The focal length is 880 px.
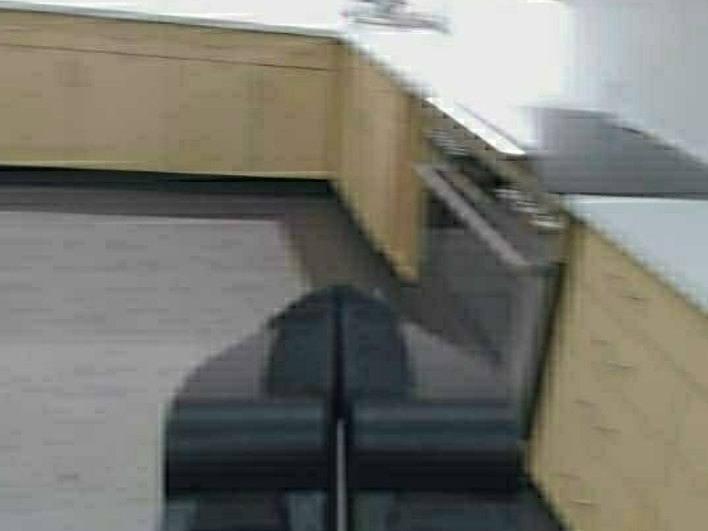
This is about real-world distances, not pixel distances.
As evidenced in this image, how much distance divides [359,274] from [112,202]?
116.1 centimetres

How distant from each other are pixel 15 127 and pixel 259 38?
1.07 m

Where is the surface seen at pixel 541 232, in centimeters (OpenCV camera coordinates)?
(41.5, -7.3, 193.7)

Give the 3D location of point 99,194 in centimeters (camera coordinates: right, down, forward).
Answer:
(-108.2, -30.3, 370.7)

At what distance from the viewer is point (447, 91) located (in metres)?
2.75

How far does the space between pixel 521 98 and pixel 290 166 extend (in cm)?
141.3

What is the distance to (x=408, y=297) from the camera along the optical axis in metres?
3.05

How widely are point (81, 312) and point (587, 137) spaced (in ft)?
5.32

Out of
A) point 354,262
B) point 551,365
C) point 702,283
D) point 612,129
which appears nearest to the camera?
point 702,283

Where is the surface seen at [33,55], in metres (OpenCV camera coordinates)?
(-1.280, -0.840, 3.490)

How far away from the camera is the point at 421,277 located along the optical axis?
2683mm

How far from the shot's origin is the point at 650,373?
5.206ft

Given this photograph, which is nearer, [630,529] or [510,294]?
[630,529]

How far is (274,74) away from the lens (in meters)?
3.69

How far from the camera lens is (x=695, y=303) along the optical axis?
4.764 feet

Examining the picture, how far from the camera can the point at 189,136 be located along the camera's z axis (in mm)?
3733

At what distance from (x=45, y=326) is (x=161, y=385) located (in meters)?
0.49

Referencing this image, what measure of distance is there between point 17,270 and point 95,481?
1204 millimetres

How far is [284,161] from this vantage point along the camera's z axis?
152.01 inches

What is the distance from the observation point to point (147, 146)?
372.1cm

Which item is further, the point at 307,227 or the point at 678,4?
the point at 307,227

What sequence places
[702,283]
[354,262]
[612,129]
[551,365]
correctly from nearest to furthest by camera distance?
[702,283], [551,365], [612,129], [354,262]

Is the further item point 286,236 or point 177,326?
point 286,236
